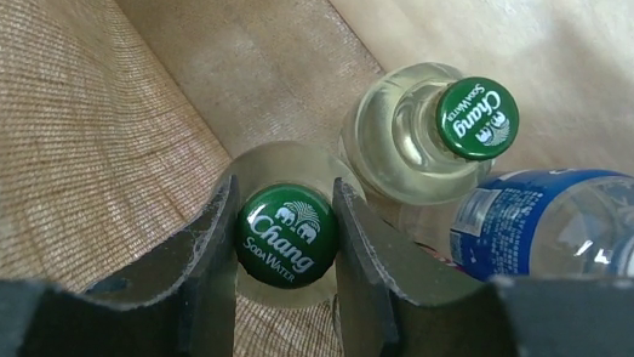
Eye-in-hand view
**Estimate depth: the tan-brown rectangular canvas bag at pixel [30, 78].**
15.3 cm.

**To get my fingers lined up with the tan-brown rectangular canvas bag, which way and how far do I move sideways?**
Left: 8.4 cm.

**How far does the TCP still need to travel forward to reach the level of the matching bottle?**
1.3 cm.

**Left of the end effector or right of it, where's the matching bottle?**
Right.

